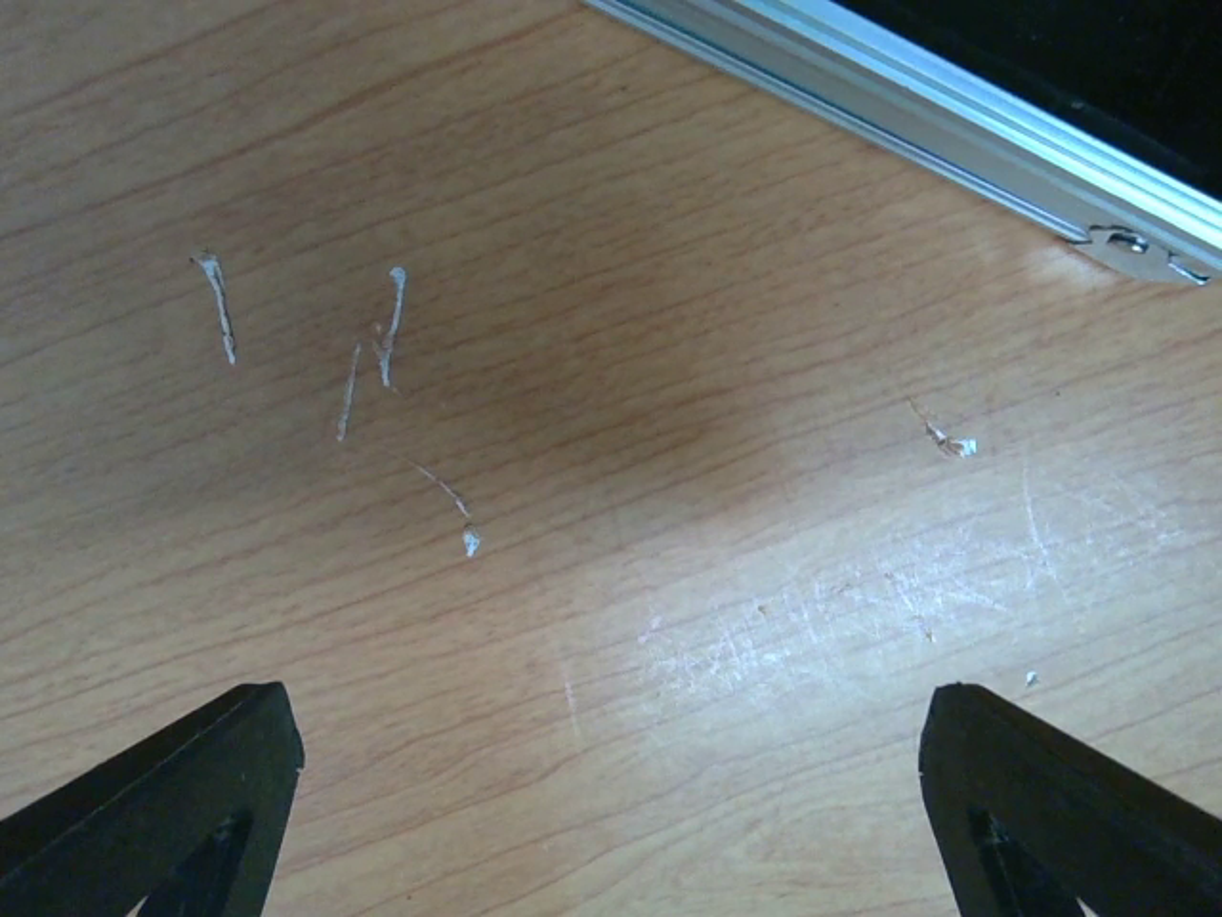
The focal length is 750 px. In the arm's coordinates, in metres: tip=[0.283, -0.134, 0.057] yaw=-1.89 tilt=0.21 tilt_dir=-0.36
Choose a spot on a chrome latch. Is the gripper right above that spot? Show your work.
Chrome latch: pixel (1114, 247)
Spot straight below the gripper: (607, 590)
Error right in the image ≈ 0.078 m
Error up in the image ≈ 0.061 m
Image right, in the arm's axes = (cos(yaw), sin(yaw)) = (cos(-1.89), sin(-1.89)) = (-0.314, -0.949)
Image up, in the arm's axes = (-sin(yaw), cos(yaw)) = (0.949, -0.314)
Move = error right × image right + error up × image up = 0.078 × (-0.314, -0.949) + 0.061 × (0.949, -0.314) = (0.033, -0.093) m
New position = tip + move = (0.283, -0.134) + (0.033, -0.093) = (0.316, -0.227) m
Length of the move = √(0.033² + (-0.093)²) = 0.099 m
Lined up (within 0.02 m)? 0.099 ≥ 0.02, so no
